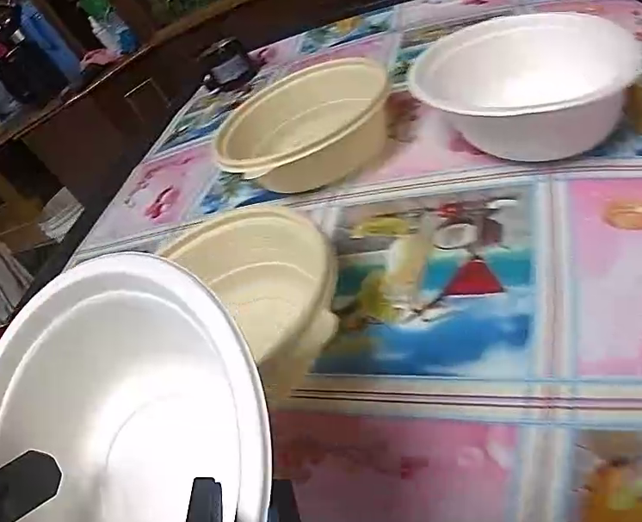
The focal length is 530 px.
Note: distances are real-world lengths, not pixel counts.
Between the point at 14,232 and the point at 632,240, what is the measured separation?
2531 mm

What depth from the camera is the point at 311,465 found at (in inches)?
8.76

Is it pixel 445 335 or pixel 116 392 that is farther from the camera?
pixel 445 335

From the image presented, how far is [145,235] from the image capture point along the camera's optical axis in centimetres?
45.7

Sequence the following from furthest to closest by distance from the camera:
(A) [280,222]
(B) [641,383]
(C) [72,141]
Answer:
1. (C) [72,141]
2. (A) [280,222]
3. (B) [641,383]

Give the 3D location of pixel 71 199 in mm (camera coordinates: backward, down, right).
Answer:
(-1973, -279, -989)

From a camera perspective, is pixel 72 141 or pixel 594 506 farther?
pixel 72 141

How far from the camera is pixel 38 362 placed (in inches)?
6.66

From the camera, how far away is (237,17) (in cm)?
135.7

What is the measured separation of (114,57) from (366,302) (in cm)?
153.8

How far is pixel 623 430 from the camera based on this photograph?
175mm

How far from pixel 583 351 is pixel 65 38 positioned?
5.793 ft

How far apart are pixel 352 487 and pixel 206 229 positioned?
180mm

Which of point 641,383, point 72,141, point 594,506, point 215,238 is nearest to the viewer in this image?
point 594,506

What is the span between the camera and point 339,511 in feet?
0.658

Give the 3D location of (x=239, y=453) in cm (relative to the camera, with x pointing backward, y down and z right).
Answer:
(-11.0, 4.2, -1.7)

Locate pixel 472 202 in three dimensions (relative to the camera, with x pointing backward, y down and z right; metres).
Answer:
(-0.302, -0.036, 0.089)

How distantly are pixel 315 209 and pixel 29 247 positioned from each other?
232.8cm

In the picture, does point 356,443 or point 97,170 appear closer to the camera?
point 356,443

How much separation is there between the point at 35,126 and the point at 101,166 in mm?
281

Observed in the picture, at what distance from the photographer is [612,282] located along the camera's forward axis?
22.5 centimetres

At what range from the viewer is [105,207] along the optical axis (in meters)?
0.557

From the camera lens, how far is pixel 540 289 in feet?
0.790
